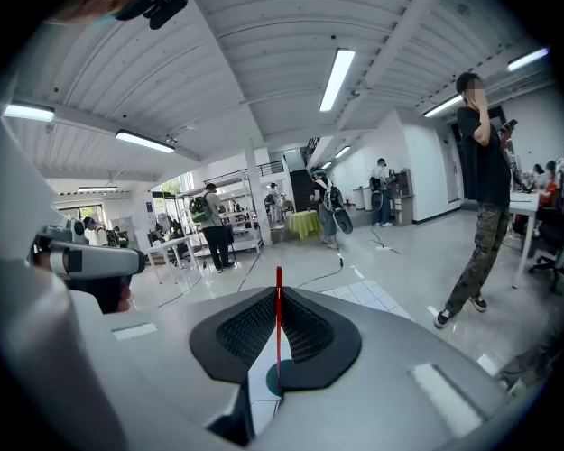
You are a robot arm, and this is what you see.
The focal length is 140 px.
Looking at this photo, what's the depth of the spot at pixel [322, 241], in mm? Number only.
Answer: 2898
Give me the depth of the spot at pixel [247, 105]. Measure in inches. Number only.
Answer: 66.6
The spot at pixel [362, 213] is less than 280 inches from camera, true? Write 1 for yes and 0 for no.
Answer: 1
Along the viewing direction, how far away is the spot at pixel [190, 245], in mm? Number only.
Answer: 2895
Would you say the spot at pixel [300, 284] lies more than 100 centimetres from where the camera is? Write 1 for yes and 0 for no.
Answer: 1
